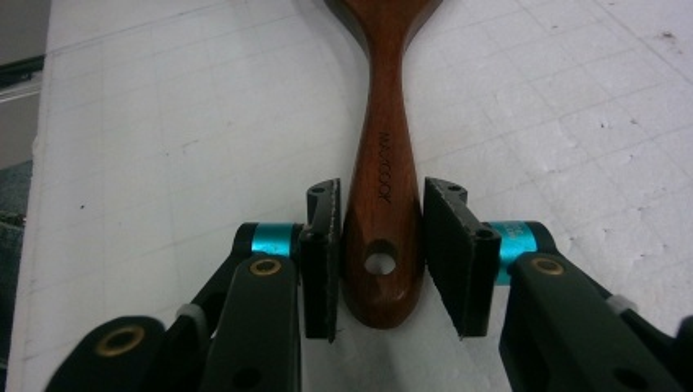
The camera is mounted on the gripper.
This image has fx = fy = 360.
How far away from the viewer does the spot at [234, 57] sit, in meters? 0.158 meters
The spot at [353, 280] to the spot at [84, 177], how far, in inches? 4.5 inches
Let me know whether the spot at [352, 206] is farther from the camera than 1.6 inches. yes
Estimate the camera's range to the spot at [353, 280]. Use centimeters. 8.5 centimeters
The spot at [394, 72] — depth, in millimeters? 119 millimeters
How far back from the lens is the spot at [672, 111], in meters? 0.129 meters
